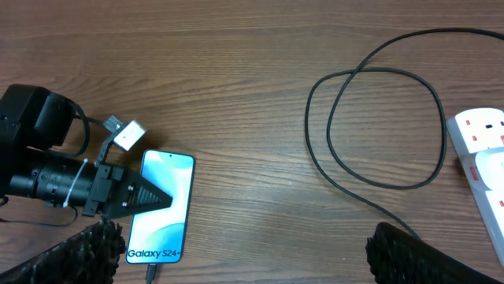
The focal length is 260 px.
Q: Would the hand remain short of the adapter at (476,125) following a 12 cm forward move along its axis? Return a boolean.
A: True
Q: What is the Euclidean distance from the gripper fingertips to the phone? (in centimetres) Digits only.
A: 31.6
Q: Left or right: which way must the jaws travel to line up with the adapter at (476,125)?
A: right
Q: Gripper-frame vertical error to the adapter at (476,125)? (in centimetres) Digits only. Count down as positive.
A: 5.0
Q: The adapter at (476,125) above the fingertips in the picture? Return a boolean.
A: True
